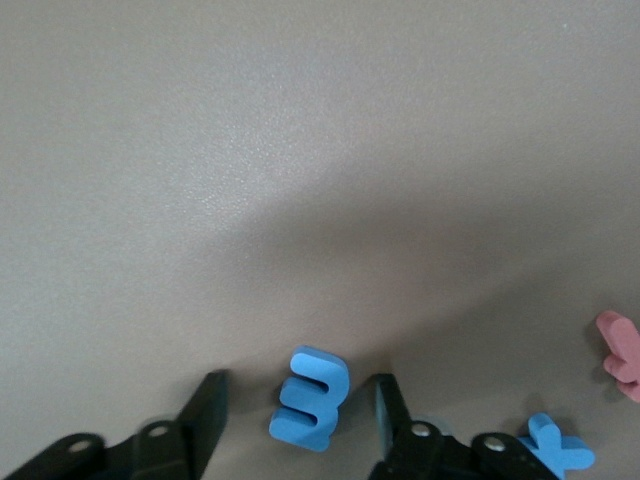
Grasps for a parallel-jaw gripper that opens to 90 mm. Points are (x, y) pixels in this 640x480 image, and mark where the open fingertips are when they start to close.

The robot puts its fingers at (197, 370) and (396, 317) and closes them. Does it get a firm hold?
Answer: No

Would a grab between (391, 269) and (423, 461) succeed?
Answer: No

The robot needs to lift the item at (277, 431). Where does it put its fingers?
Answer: [[212, 418], [410, 376]]

